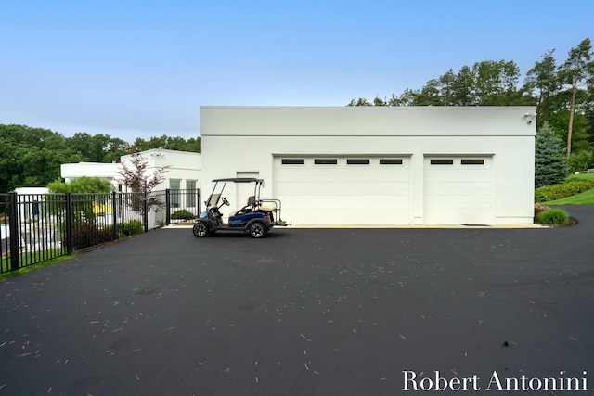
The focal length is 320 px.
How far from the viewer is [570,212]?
50.5 ft

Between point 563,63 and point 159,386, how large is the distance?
159ft

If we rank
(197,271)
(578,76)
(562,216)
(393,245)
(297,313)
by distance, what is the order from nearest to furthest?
(297,313), (197,271), (393,245), (562,216), (578,76)

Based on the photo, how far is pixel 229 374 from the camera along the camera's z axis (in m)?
2.47

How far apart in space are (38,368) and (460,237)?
9720 millimetres

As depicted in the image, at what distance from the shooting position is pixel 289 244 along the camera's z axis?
848 cm

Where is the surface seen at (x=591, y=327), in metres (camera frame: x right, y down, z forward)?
(3.05, 1.35, 3.33)

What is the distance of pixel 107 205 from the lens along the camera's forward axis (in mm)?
9109

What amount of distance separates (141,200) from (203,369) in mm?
10162

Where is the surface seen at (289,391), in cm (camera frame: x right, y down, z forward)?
(-6, 136, 225)

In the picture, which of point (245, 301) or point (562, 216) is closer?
point (245, 301)

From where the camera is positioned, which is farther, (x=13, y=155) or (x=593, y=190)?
(x=13, y=155)

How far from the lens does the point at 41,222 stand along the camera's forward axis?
263 inches

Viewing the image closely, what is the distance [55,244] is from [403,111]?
11755 millimetres

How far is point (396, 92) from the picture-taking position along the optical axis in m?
40.7

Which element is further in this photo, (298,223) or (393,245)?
(298,223)

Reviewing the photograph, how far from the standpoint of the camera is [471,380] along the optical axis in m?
2.41

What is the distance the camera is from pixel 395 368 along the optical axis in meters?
2.56

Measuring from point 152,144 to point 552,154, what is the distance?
2490 inches

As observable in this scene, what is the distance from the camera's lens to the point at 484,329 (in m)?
3.27

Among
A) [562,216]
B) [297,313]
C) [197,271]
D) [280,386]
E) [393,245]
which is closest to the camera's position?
[280,386]

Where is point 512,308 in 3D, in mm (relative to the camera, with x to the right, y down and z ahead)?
(2605, 1333, 3879)

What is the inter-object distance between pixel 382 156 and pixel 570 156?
33.7 meters
